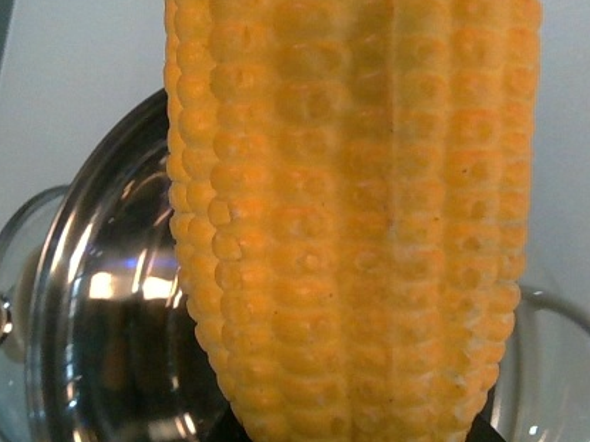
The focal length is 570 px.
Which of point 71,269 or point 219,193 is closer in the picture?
point 219,193

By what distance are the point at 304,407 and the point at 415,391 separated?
1.3cm

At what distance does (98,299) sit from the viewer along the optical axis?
1.006 ft

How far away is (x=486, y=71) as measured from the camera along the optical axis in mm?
65

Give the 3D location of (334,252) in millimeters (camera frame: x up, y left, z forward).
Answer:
(-4, -5, 65)

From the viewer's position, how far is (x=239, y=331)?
0.220ft

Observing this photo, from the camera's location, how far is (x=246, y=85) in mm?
65

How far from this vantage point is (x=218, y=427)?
2.82 inches

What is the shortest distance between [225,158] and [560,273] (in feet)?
0.89

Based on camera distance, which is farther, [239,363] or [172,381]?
[172,381]

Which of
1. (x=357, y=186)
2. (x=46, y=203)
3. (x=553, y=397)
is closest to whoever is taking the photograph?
(x=357, y=186)

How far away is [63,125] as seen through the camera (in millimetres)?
526

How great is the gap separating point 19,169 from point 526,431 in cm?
49.4

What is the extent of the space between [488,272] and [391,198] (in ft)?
0.05

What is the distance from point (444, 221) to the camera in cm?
6.5

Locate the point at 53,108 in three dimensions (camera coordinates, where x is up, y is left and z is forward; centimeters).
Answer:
(10.6, 22.9, 53.9)

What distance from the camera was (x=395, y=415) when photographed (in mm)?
65

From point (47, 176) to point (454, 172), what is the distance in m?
0.52

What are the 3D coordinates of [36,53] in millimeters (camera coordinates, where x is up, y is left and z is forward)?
(169, 260, 573)

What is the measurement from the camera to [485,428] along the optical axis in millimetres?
73

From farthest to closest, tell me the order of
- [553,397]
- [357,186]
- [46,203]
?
[46,203] > [553,397] > [357,186]

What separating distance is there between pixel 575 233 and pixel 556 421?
96 mm

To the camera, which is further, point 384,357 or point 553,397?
point 553,397
